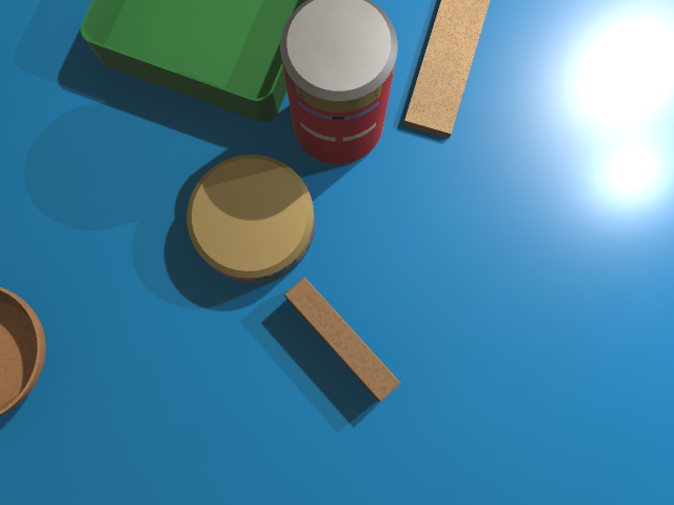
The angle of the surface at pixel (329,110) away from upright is 0 degrees.
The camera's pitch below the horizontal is 80 degrees.
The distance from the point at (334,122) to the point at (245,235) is 3.8 in.
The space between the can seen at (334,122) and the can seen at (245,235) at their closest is 0.8 in.
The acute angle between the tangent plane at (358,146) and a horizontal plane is 90 degrees.
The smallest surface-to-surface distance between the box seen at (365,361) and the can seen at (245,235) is 0.5 in.
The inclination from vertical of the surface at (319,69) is 90 degrees.
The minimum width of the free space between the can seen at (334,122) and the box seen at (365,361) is 3.4 in.
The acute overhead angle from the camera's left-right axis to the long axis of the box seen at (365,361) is 48 degrees.
